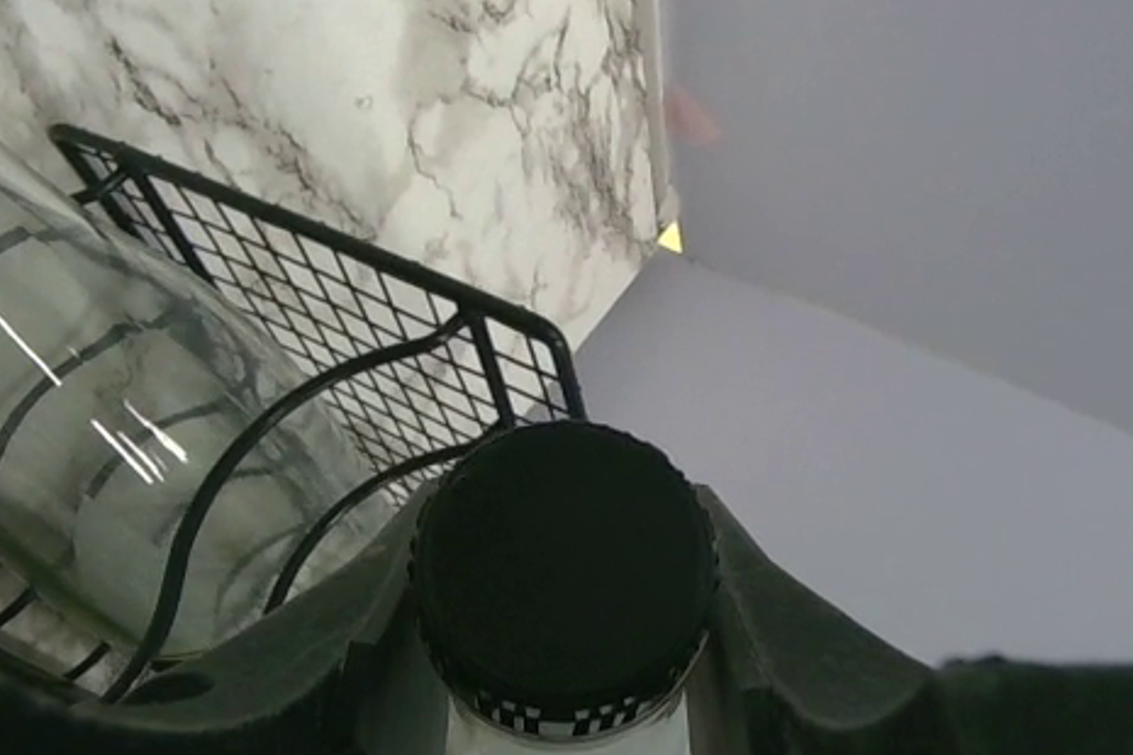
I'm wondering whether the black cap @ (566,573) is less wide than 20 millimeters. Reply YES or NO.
NO
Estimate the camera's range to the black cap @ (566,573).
Estimated at 4.1 inches.
